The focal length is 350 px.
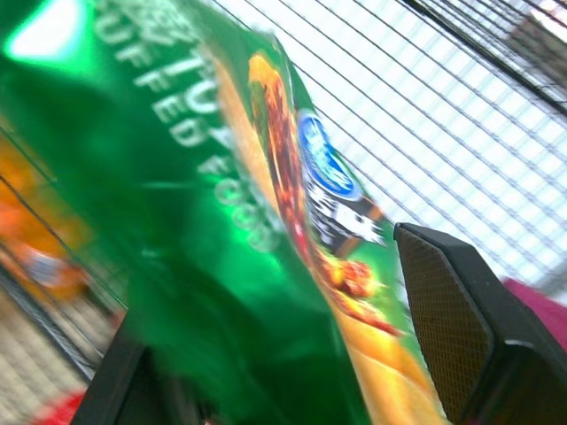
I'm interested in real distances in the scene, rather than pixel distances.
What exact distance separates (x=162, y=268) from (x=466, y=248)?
6.5cm

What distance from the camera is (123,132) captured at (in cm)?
6.7

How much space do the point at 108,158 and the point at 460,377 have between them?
0.265ft

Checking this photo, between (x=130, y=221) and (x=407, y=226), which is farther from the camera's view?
(x=407, y=226)

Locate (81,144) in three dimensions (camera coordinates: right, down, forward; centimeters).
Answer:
(-3.8, -1.3, 6.6)

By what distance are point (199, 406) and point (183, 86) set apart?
6.5 centimetres

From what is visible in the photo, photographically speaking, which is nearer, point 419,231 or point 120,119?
point 120,119

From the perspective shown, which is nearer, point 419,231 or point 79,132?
point 79,132

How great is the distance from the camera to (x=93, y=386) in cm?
6.2

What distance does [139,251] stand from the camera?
0.220 ft

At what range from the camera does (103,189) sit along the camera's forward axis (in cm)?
6.7

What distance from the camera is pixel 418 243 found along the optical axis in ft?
0.288

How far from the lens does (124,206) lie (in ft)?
0.219

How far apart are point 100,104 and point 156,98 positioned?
10mm

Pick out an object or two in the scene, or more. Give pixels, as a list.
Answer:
- bag [265, 221]

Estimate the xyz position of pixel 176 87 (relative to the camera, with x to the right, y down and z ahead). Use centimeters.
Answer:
(-2.1, -2.5, 6.9)

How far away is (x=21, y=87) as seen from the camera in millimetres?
64

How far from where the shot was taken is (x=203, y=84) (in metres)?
0.069
